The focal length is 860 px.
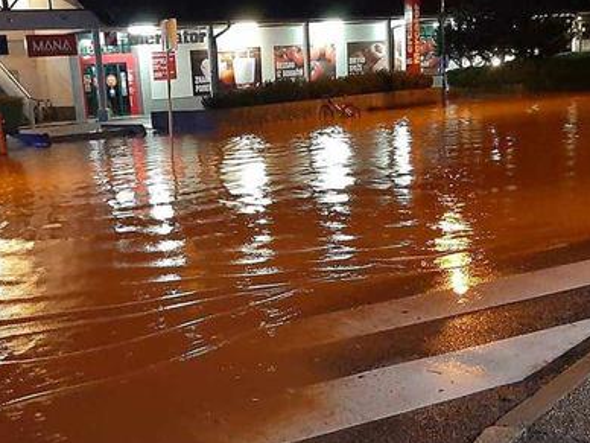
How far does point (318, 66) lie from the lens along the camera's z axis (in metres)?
39.1

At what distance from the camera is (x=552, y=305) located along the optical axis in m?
6.98

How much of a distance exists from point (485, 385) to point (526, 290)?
7.38 feet

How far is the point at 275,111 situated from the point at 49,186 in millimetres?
13741

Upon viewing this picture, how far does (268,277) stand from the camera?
8.06 metres

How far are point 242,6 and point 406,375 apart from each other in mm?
30451

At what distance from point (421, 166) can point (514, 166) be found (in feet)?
4.97

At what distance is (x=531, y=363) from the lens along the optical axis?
5730mm

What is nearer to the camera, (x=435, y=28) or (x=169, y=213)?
(x=169, y=213)

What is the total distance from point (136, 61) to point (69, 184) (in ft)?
65.0

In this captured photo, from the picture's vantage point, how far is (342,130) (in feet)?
78.1

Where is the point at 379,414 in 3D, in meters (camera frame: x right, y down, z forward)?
(0.48, 1.12, 5.00)

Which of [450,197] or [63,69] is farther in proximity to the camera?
[63,69]

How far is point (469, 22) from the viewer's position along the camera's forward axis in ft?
131

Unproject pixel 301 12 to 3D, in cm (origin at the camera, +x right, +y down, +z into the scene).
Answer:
(24, -857, 3592)

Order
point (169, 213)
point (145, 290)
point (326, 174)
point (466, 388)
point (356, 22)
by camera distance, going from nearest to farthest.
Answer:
point (466, 388), point (145, 290), point (169, 213), point (326, 174), point (356, 22)

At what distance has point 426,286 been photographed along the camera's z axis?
764 cm

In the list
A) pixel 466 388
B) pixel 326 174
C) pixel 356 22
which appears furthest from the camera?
pixel 356 22

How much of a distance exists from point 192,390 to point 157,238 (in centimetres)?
474

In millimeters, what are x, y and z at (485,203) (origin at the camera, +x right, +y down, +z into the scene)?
(2466, -231, 11497)

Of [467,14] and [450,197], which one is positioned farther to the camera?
[467,14]

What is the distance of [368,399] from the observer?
523 cm

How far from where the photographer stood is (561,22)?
39.7 m
